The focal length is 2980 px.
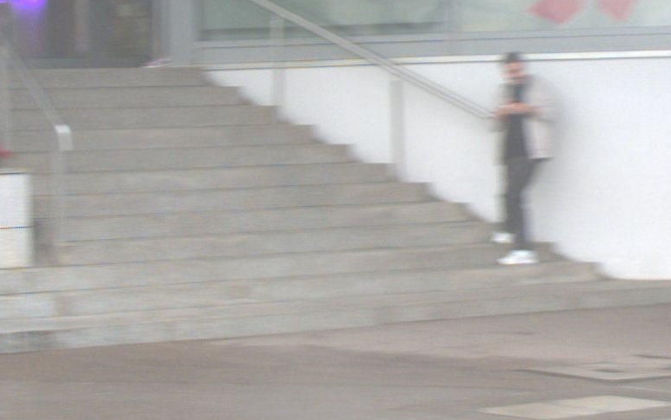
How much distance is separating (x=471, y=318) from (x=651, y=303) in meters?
1.76

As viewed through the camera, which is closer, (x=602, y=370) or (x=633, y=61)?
(x=602, y=370)

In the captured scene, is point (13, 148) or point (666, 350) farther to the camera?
point (13, 148)

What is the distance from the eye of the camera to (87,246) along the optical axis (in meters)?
23.0

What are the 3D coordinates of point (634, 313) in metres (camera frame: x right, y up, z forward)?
(2.37, -0.82, 23.70)

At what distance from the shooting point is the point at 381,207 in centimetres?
2482

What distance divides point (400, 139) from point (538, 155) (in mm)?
1583

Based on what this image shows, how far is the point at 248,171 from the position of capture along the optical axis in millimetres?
24838

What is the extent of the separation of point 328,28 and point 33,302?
4726mm

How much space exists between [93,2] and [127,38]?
211cm

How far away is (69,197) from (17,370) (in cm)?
346

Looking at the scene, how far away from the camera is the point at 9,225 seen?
74.0ft

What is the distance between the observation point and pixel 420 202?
2500 cm

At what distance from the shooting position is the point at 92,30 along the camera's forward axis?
30.9 metres

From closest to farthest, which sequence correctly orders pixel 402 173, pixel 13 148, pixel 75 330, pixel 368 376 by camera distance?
pixel 368 376 < pixel 75 330 < pixel 13 148 < pixel 402 173

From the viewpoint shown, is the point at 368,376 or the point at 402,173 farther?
the point at 402,173

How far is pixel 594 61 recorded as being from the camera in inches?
979

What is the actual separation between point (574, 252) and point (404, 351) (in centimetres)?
370

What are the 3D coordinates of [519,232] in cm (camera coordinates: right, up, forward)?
(153, -19, 2479)

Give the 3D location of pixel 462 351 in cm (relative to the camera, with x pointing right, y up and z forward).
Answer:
(92, -102, 2151)

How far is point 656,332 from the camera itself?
885 inches

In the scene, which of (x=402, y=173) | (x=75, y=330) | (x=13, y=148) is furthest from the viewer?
(x=402, y=173)

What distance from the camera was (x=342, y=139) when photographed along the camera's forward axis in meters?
25.7
